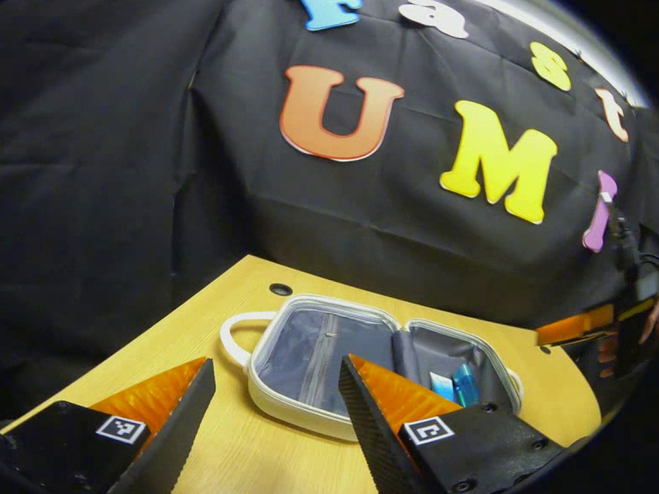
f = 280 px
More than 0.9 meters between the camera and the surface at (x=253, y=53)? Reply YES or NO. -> NO
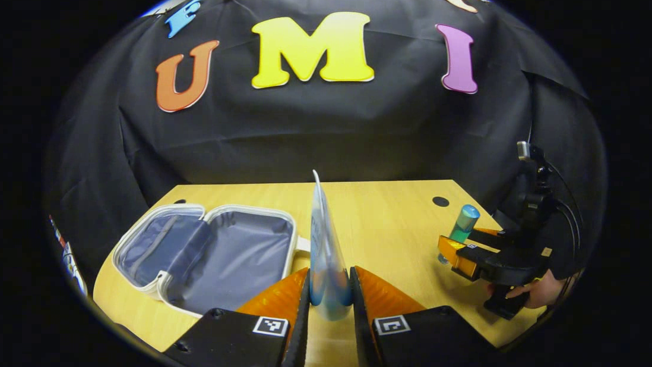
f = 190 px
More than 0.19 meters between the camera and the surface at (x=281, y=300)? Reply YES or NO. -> NO
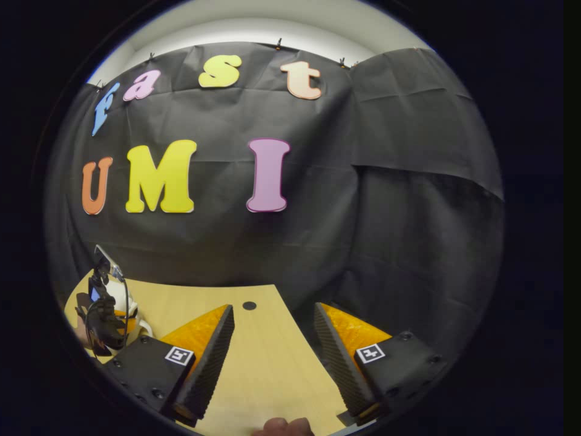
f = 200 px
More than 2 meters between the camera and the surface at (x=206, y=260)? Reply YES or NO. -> NO
